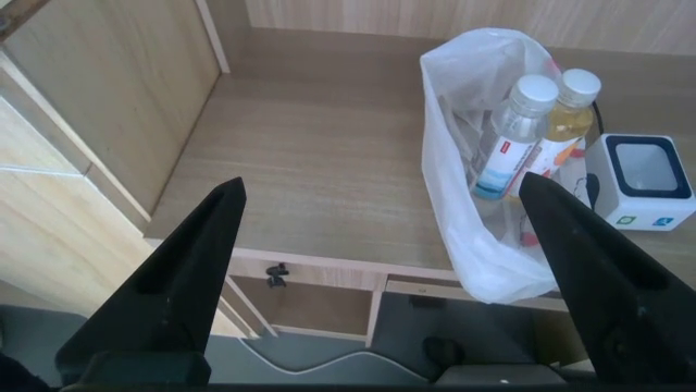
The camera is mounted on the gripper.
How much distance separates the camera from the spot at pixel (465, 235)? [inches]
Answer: 14.6 in.
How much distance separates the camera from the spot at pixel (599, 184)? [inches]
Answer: 17.9 in.
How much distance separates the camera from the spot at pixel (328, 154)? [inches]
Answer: 20.8 in.
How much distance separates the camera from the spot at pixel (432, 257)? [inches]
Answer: 17.4 in.
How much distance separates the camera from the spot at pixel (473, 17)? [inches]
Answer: 25.1 in.
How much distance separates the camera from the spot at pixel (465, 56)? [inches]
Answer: 19.5 in.
